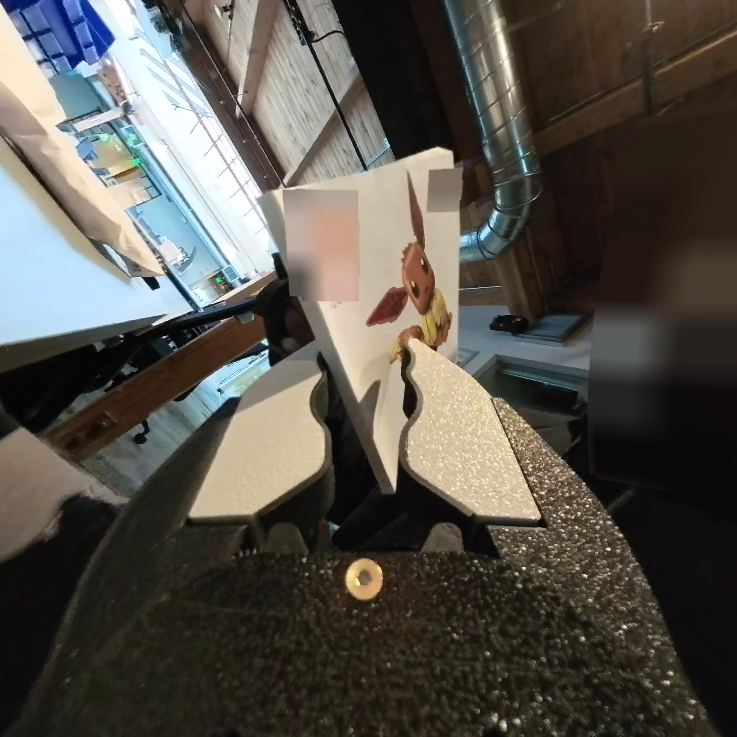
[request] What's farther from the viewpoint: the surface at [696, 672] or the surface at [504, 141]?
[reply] surface at [504, 141]
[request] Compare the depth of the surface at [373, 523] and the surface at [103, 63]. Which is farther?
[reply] surface at [103, 63]
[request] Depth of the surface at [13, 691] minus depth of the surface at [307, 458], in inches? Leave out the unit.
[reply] 2.8
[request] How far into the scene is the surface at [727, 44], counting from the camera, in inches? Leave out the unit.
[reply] 49.3
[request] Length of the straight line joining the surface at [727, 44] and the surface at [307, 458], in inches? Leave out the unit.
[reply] 90.8
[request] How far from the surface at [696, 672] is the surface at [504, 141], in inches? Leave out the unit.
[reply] 87.0
